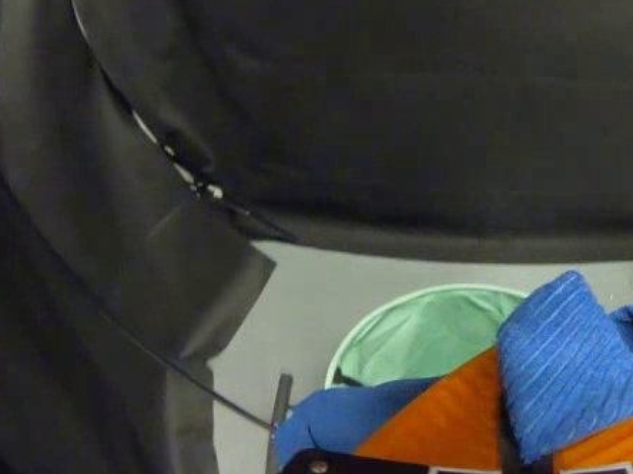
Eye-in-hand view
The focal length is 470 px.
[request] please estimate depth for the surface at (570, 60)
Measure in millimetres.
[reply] Approximately 596 mm.
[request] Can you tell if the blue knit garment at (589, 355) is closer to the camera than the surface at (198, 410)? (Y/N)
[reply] Y.
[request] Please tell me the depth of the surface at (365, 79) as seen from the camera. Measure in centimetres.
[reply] Approximately 73.5 cm.
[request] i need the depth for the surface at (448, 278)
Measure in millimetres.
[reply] Approximately 1091 mm.
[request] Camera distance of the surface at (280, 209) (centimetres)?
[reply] Approximately 111.8 cm.
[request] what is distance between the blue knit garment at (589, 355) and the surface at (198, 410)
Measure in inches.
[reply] Approximately 39.1 in.
